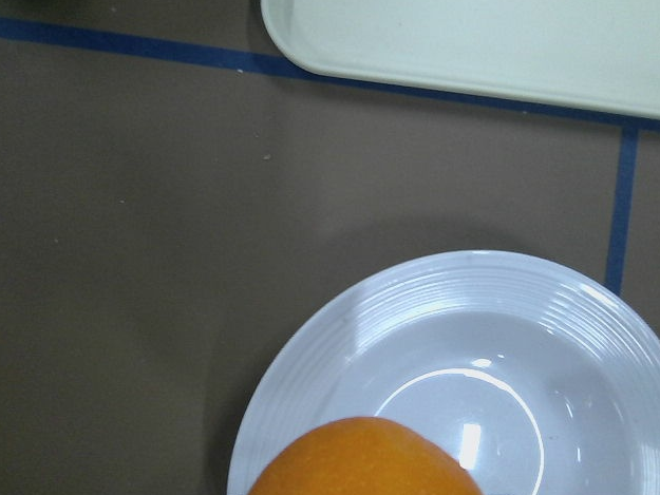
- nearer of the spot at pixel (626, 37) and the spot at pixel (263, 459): spot at pixel (263, 459)
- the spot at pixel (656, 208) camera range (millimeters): 266
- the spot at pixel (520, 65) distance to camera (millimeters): 256
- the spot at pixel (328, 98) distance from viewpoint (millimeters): 250
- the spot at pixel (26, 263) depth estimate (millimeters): 237
